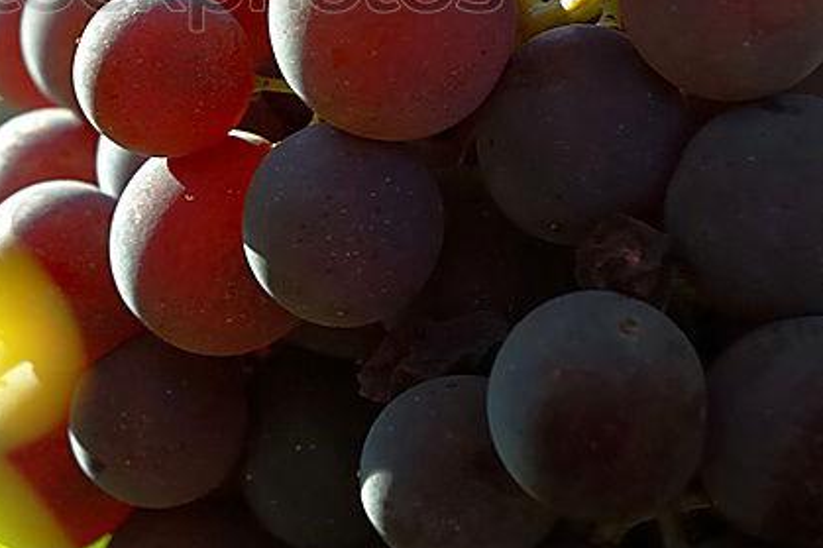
To fit around the dark purple grape near (598, 407), the fingers should spread 1.5 centimeters.
The camera is separated from the dark purple grape near (598, 407) by 19.5 centimeters.
